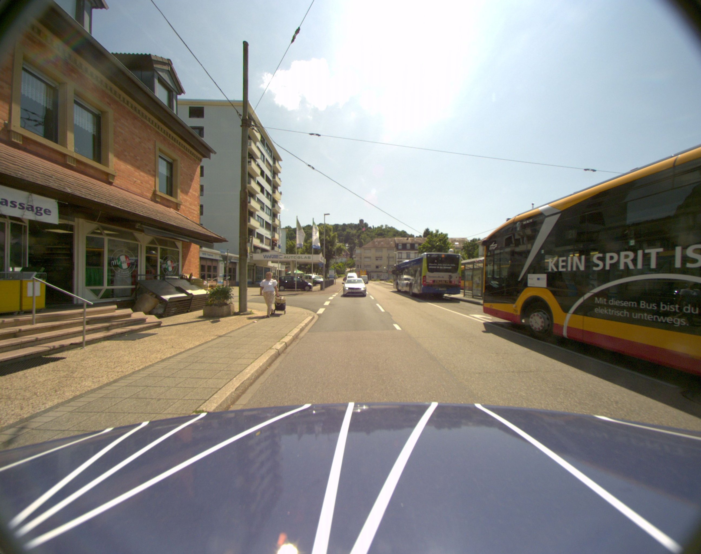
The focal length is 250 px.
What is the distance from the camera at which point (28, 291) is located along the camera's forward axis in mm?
5112

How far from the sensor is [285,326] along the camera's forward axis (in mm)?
7999

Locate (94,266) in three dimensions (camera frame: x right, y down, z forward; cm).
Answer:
(-889, -44, 849)

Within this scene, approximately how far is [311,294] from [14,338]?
18.9 metres

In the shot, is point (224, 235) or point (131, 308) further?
point (224, 235)

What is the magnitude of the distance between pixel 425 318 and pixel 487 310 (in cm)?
228

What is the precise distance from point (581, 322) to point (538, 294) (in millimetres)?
1198

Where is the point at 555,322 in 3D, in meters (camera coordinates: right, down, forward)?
(4.37, 0.91, 5.29)

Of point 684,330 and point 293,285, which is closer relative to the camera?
point 684,330

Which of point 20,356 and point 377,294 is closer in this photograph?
point 20,356

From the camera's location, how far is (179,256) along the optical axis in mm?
10783

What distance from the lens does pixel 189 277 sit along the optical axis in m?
11.2

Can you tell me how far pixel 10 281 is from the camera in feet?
16.3

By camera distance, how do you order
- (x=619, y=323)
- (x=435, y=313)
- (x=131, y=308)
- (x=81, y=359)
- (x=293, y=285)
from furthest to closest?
(x=293, y=285) → (x=435, y=313) → (x=131, y=308) → (x=81, y=359) → (x=619, y=323)

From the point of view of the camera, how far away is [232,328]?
24.7ft

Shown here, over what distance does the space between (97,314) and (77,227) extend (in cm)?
268

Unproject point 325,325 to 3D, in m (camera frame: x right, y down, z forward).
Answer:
(-0.95, 1.63, 8.90)

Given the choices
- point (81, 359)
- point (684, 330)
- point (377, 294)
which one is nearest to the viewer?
point (684, 330)

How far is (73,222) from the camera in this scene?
6615 millimetres

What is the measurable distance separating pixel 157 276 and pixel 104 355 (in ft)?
24.4

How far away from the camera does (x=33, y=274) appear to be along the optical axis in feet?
17.4

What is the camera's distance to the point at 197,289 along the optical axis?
10.6 metres

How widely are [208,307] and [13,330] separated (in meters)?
4.52
